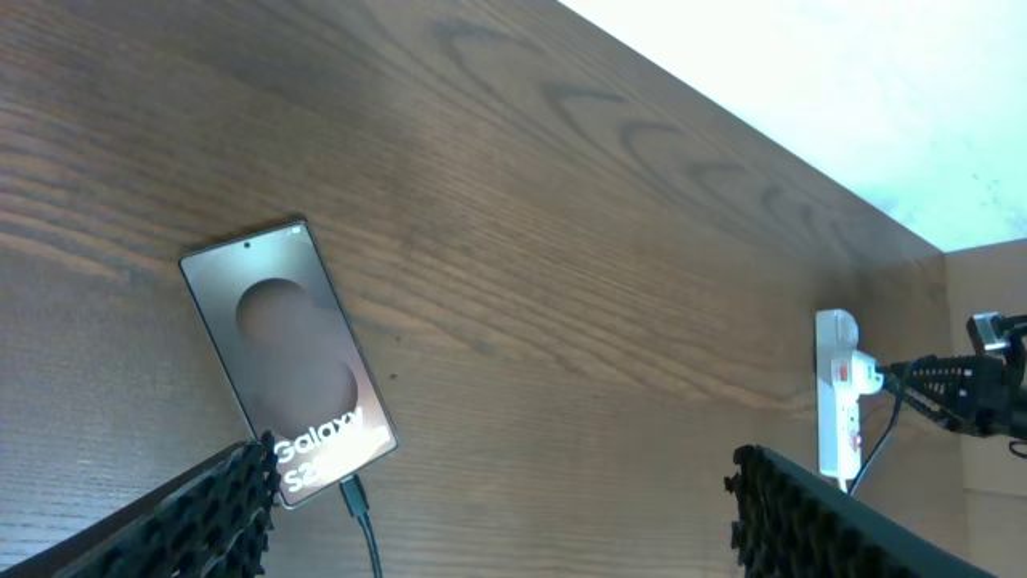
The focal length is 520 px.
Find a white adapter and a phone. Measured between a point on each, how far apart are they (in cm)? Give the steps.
White adapter: pixel (851, 378), depth ≈ 61.5 cm
Phone: pixel (268, 305), depth ≈ 31.9 cm
Difference in the image plane ≈ 55.7 cm
Depth difference = 61.5 - 31.9 = 29.6 cm
Distance = sqrt(difference in the image plane^2 + depth difference^2) = sqrt(55.7^2 + 29.6^2) = 63.1 cm
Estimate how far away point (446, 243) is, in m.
0.402
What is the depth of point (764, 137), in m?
0.676
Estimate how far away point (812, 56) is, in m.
0.538
